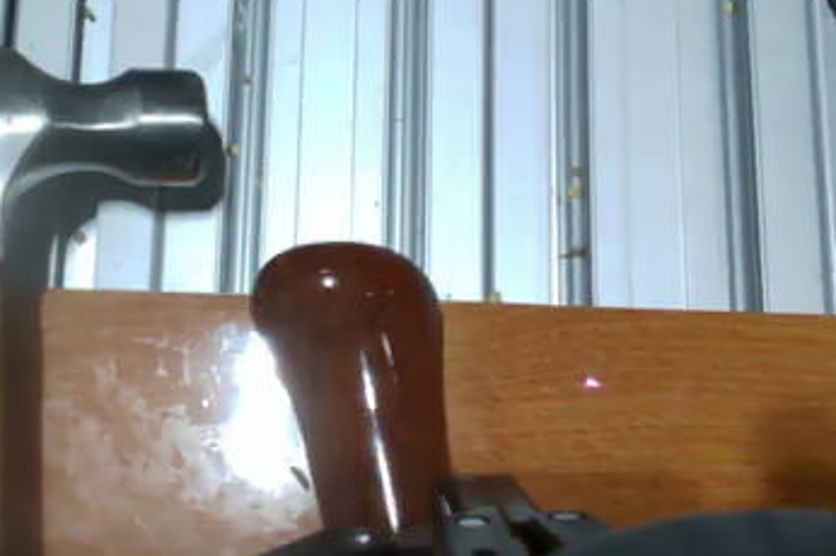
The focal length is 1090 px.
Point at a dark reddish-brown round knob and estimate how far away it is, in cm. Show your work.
Pixel: (344, 303)
Edge pixels: (288, 390), (440, 382)
Size in pixels = sqrt((440 - 288)**2 + (390 - 382)**2) = 152 px
Actual size ~ 3.4 cm
Distance from the camera = focal length * actual size / size in pixels = 1090 * 3.4 / 152 = 24.4 cm
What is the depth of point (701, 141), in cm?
30.4
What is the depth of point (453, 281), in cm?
29.6
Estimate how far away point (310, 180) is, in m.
0.303
